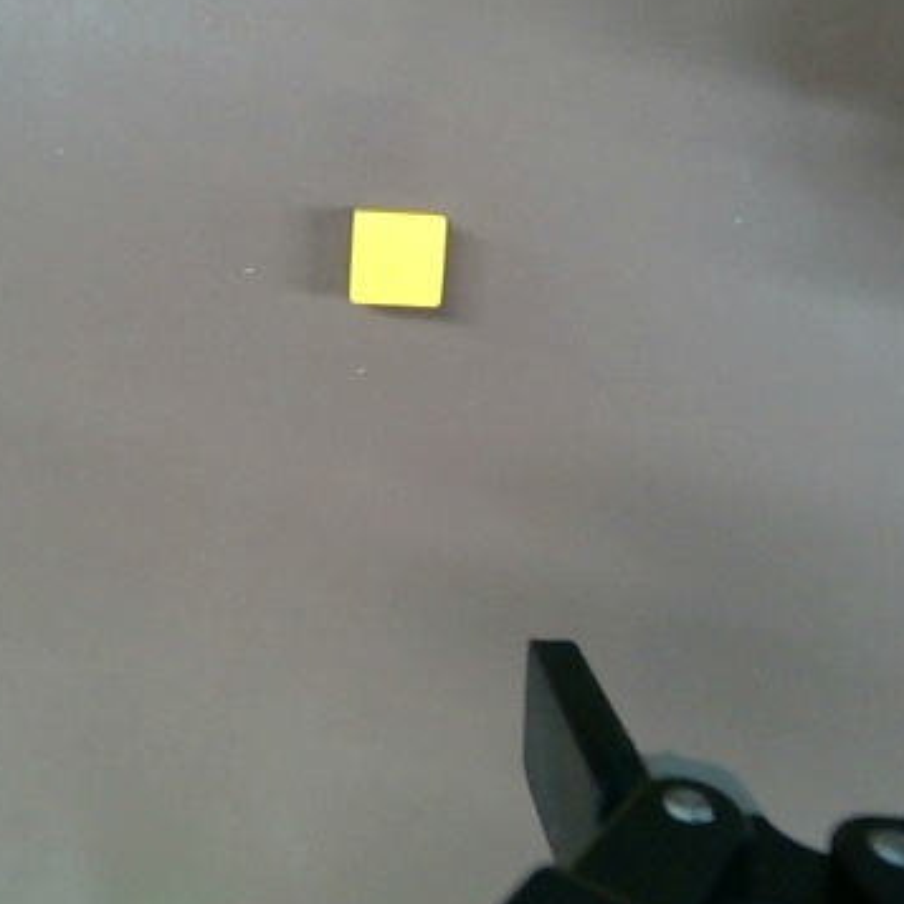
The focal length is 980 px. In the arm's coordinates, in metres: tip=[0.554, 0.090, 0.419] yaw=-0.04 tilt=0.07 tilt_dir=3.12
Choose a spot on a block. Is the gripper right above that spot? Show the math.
Block: pixel (398, 262)
Spot straight below the gripper: (336, 325)
Error right in the image ~ 0.035 m
Error up in the image ~ 0.041 m
Image right, in the arm's axes = (cos(yaw), sin(yaw)) = (cos(-0.04), sin(-0.04)) = (0.999, -0.040)
Image up, in the arm's axes = (-sin(yaw), cos(yaw)) = (0.040, 0.999)
Move = error right * image right + error up * image up = 0.035 * (0.999, -0.040) + 0.041 * (0.040, 0.999) = (0.037, 0.040) m
Target = tip + move = (0.554, 0.090) + (0.037, 0.040) = (0.591, 0.130) m
Length of the move = sqrt(0.037**2 + 0.040**2) = 0.054 m
Lined up (within 0.02 m)? 0.054 >= 0.02, so no
